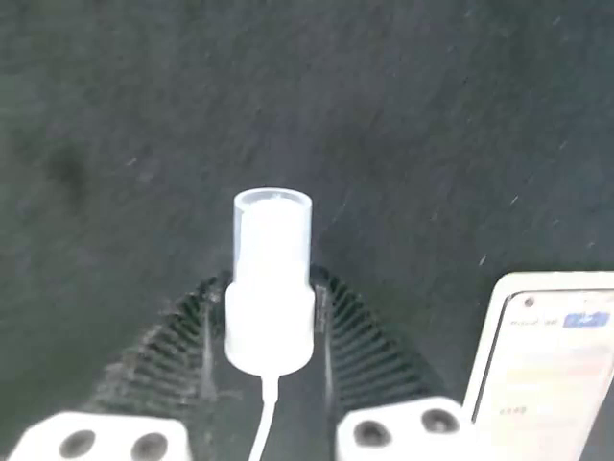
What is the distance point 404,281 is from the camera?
6.97 inches

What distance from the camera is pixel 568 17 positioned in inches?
6.14

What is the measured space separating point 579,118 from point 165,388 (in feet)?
0.574

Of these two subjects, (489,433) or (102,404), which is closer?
(102,404)

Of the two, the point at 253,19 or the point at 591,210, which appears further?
the point at 591,210

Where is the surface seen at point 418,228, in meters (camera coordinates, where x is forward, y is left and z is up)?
(0.170, -0.046, -0.001)

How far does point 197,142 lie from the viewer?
0.142 meters

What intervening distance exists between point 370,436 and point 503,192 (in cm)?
12.7

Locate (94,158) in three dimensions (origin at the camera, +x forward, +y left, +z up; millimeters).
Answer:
(137, 65, 21)

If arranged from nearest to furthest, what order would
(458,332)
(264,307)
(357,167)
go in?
(264,307) < (357,167) < (458,332)

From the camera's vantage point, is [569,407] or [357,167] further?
[569,407]

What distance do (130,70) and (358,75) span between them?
0.072 metres

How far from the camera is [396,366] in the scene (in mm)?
94

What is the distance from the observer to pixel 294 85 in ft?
0.471

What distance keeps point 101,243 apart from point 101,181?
0.021 m

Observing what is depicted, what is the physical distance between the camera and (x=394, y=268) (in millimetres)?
174

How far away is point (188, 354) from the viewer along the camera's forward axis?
0.097 meters

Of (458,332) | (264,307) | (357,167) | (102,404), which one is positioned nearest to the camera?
(102,404)

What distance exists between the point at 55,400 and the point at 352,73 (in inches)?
6.27

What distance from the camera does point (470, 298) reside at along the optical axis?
0.614 feet

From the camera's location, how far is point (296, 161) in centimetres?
15.2

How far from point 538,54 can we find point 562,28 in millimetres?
12

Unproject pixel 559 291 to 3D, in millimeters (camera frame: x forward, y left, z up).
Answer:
(198, -116, -30)
